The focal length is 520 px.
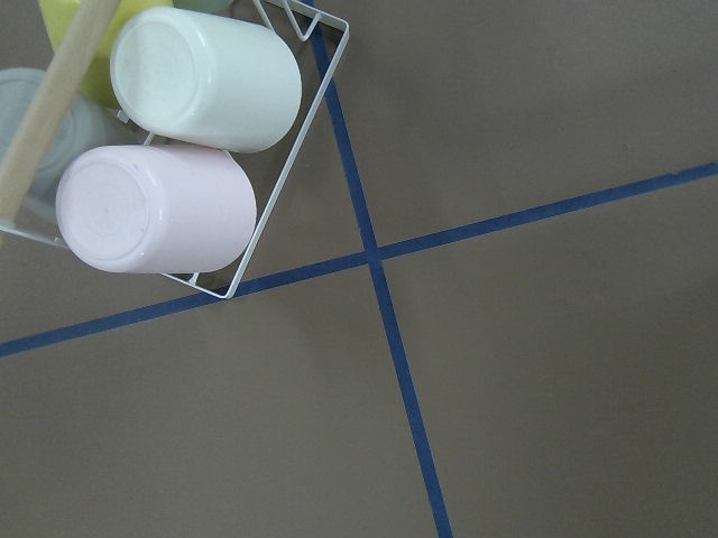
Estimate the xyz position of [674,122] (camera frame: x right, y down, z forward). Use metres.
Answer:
(0.239, -0.113, 0.395)

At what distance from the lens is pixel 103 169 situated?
0.762 ft

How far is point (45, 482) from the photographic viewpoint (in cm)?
38.3

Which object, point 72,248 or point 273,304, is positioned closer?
point 72,248

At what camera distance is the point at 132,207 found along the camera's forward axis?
0.763 ft

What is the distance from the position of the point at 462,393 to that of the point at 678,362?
159mm

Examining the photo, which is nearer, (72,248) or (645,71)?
(72,248)

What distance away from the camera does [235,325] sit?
390 millimetres

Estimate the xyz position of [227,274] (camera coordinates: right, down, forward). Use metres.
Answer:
(-0.099, 0.002, 0.391)

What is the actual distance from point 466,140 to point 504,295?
121 millimetres

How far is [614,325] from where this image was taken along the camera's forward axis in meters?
0.384

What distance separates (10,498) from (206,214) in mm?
295

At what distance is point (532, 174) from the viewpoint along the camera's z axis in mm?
394

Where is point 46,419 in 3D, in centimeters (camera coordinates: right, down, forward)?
(-23.3, 11.0, 38.7)

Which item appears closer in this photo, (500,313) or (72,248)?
(72,248)

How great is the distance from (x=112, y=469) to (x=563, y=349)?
34.3cm

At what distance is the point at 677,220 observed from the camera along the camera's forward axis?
389 millimetres

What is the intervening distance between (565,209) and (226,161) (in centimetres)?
25.0

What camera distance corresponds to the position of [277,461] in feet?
1.252

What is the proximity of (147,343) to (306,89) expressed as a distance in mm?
228

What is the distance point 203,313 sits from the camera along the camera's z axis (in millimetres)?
391
